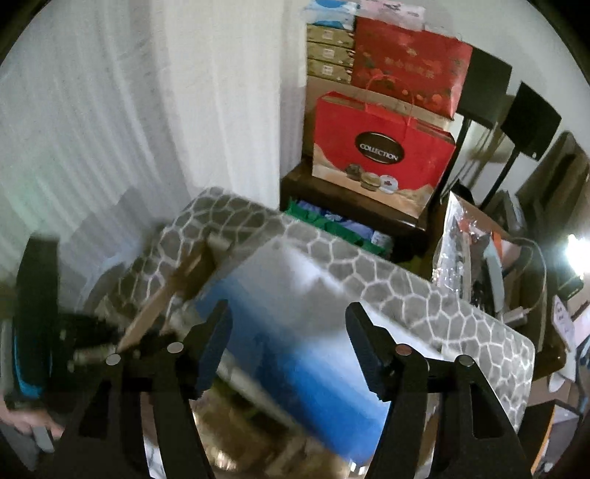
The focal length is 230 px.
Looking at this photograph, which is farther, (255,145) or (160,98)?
(255,145)

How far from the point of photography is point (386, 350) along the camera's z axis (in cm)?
7.4

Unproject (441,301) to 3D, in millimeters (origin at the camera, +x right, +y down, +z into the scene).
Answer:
(182, 67, 221)

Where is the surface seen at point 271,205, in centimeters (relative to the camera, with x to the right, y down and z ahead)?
(-4.8, -10.5, 60.1)

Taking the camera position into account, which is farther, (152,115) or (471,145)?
(471,145)

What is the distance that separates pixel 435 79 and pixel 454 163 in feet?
1.199

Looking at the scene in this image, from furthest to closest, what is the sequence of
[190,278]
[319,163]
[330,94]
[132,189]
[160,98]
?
[319,163] → [330,94] → [132,189] → [160,98] → [190,278]

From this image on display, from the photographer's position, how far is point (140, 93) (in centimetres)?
21.9

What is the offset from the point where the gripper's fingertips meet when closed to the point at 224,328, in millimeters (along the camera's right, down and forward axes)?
(-31, 2, -33)

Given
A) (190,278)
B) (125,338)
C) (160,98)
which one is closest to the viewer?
(125,338)

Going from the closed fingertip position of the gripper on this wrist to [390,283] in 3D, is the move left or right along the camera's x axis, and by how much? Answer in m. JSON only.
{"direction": "right", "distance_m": 0.113}

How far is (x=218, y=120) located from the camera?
0.319 metres

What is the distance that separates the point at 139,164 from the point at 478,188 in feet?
3.835

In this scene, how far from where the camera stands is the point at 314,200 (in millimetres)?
643

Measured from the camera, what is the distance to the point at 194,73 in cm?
22.2

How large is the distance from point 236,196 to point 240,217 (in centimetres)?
4.5

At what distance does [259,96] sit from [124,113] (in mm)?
240

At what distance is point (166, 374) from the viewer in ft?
0.186

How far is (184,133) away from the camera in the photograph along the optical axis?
0.895 ft

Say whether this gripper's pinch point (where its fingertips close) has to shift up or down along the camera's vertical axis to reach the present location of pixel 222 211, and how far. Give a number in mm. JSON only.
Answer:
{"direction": "up", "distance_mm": 82}

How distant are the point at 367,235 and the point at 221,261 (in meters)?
0.533

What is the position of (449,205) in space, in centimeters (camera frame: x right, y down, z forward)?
(42.8, -10.5, 49.0)

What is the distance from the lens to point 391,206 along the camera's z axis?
56.6 cm

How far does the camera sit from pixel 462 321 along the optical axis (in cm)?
20.4

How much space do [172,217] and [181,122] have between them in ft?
0.813

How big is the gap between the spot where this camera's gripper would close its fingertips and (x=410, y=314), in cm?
16.2

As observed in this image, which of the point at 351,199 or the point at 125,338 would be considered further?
the point at 351,199
